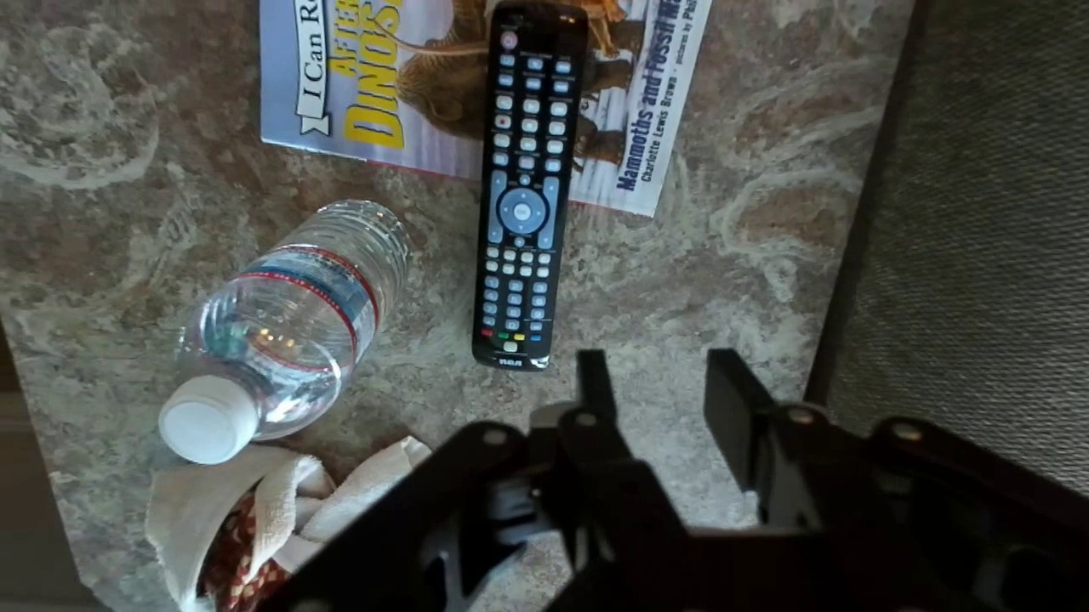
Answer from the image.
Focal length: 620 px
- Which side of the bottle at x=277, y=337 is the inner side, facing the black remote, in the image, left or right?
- Right
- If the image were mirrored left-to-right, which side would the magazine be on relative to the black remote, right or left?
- Right
